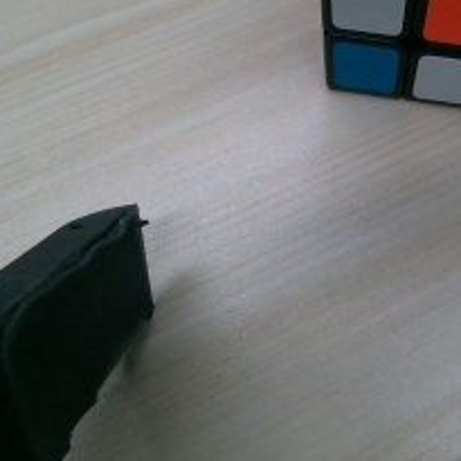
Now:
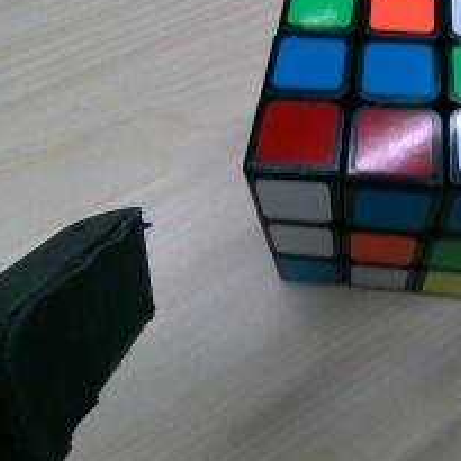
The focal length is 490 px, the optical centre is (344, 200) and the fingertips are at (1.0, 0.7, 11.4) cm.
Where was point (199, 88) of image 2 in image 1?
out of view
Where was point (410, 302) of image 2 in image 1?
out of view
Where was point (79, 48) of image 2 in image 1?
out of view
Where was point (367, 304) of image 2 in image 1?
[426, 122]
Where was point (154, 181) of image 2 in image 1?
out of view
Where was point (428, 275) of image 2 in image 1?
out of view
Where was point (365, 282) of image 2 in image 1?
[428, 93]
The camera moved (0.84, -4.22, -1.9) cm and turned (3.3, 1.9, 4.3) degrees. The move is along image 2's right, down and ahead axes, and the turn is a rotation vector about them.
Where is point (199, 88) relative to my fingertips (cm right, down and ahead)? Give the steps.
In image 1: out of view, so can't triangulate
Depth by eye: about 17.7 cm
Right of the camera = (x - centre x) * depth / focal length = (199 - 344) * 17.7 / 490 = -5.2 cm
Down from the camera = (y - centre y) * depth / focal length = (88 - 200) * 17.7 / 490 = -4.0 cm
From the fingertips = (right, down, depth) - fingertips = (-5.2, -4.0, 17.7) - (1.0, 0.7, 11.4) = (-6.2, -4.7, 6.3) cm
If I closed now, would that point be between the fingertips? no
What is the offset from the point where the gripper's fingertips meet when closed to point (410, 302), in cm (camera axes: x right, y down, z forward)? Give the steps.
In image 1: out of view, so can't triangulate
Depth by eye: about 13.7 cm
Right of the camera = (x - centre x) * depth / focal length = (410 - 344) * 13.7 / 490 = 1.8 cm
Down from the camera = (y - centre y) * depth / focal length = (302 - 200) * 13.7 / 490 = 2.9 cm
From the fingertips = (right, down, depth) - fingertips = (1.8, 2.9, 13.7) - (1.0, 0.7, 11.4) = (0.8, 2.2, 2.3) cm
If I closed now, would that point be between the fingertips? no
